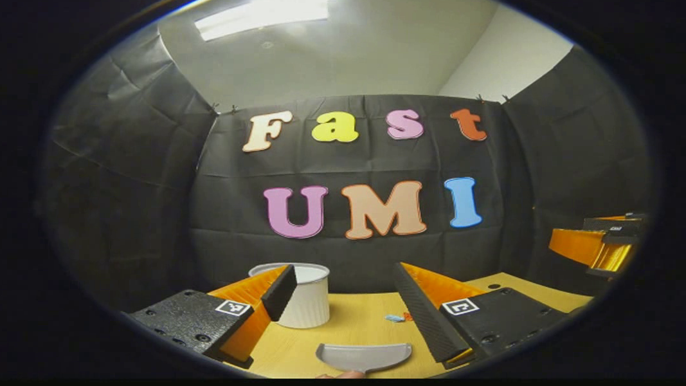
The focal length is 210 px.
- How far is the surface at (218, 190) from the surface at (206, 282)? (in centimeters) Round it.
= 46
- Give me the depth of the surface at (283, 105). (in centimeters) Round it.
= 74
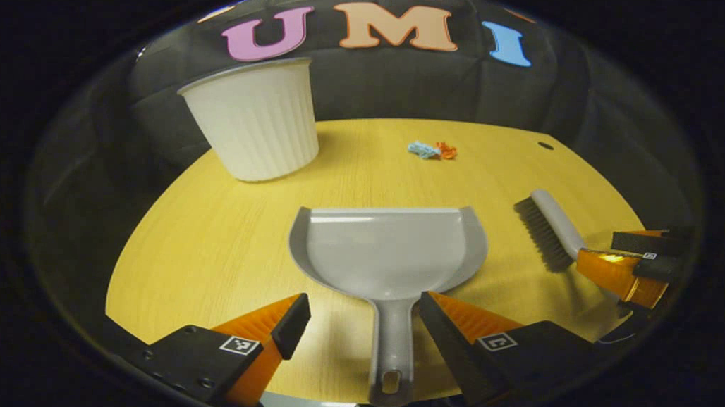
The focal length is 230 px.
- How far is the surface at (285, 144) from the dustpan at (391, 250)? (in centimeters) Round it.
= 24
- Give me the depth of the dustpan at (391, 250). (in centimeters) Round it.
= 23
